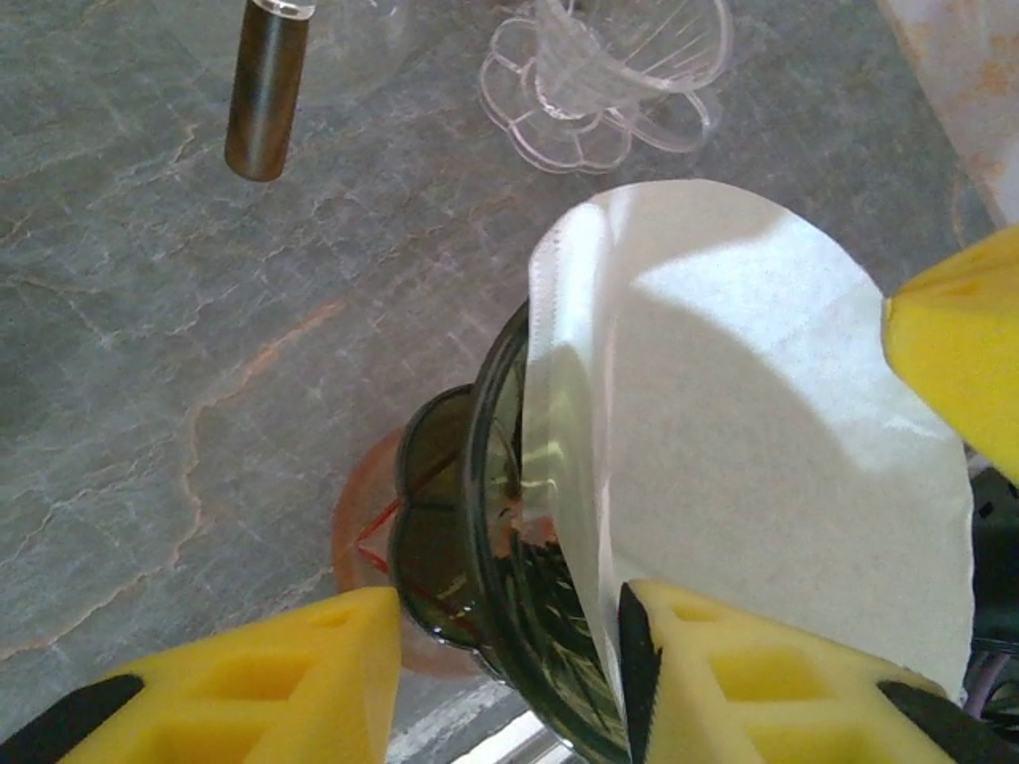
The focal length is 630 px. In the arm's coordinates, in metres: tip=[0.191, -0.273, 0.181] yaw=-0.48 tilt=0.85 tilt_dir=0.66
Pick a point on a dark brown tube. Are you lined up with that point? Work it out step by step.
Dark brown tube: pixel (274, 40)
Where the gripper would land, going straight down: (491, 613)
Gap right in the picture ≈ -0.043 m
Gap up in the picture ≈ 0.175 m
Picture right, in the arm's axes = (cos(yaw), sin(yaw)) = (cos(-0.48), sin(-0.48)) = (0.887, -0.462)
Picture up, in the arm's axes = (-sin(yaw), cos(yaw)) = (0.462, 0.887)
Move = gap right × picture right + gap up × picture up = -0.043 × (0.887, -0.462) + 0.175 × (0.462, 0.887) = (0.043, 0.175) m
Target = tip + move = (0.191, -0.273) + (0.043, 0.175) = (0.234, -0.098) m
Length of the move = √(0.043² + 0.175²) = 0.180 m
Lined up (within 0.02 m)? 0.180 ≥ 0.02, so no
